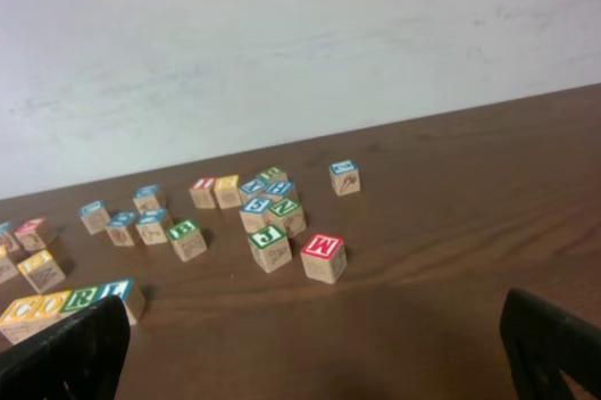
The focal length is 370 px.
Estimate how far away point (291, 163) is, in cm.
56.1
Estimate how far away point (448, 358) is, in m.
0.255
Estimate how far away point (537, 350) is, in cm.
8.0
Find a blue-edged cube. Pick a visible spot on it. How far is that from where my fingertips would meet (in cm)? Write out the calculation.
Where the fingertips would meet: pixel (306, 329), depth ≈ 9.5 cm
Blue-edged cube: pixel (156, 222), depth ≈ 42.4 cm
Forward = object depth - fingertip depth = 42.4 - 9.5 = 32.9 cm
Right of the fingertips ≈ -17.4 cm
Down from the fingertips ≈ -0.2 cm
Straight-line distance = √(forward² + right² + down²) = √(32.9² + (-17.4)² + (-0.2)²) = 37.2 cm
